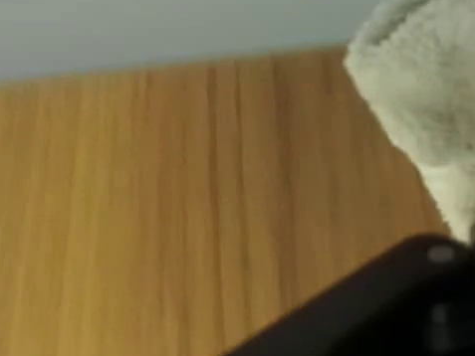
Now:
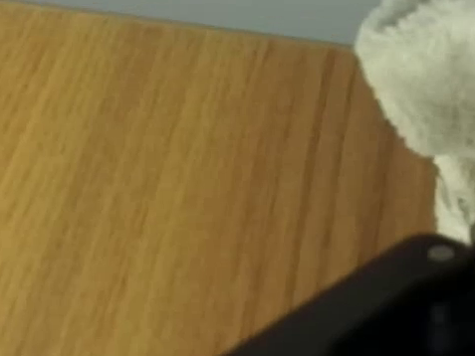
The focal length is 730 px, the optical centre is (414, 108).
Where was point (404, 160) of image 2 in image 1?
[307, 166]
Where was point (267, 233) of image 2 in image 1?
[185, 267]
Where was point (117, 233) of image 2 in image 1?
[36, 304]
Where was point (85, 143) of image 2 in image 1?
out of view
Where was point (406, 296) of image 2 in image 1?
on the gripper
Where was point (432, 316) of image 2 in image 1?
on the gripper
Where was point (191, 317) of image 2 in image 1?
out of view
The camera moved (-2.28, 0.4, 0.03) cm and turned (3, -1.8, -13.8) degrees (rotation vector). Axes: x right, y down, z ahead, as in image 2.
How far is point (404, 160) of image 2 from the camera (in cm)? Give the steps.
Same point in image 1: (307, 166)
Lens distortion: small
Without the rotation = (307, 166) rotated by (-3, 1.8, 13.8) degrees = (314, 179)
Shift in x = 314 − 404 = -90 px
Pixels from centre = 314 − 414 = -100 px
Depth = (focal length × move right − pixels from centre × move ahead) / shift = (730 × (-2.28) − (-100) × 0.03) / (-90) = (-1664.4 − (-3)) / (-90) = -1661.4 / (-90) = 18.5 cm
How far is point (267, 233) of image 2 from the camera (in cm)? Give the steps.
Same point in image 1: (185, 267)
Lens distortion: small
Without the rotation = (185, 267) rotated by (-3, 1.8, 13.8) degrees = (172, 248)
Shift in x = 172 − 267 = -95 px
Pixels from centre = 172 − 414 = -242 px
Depth = (focal length × move right − pixels from centre × move ahead) / shift = (730 × (-2.28) − (-242) × 0.03) / (-95) = (-1664.4 − (-7.26)) / (-95) = -1657.14 / (-95) = 17.4 cm
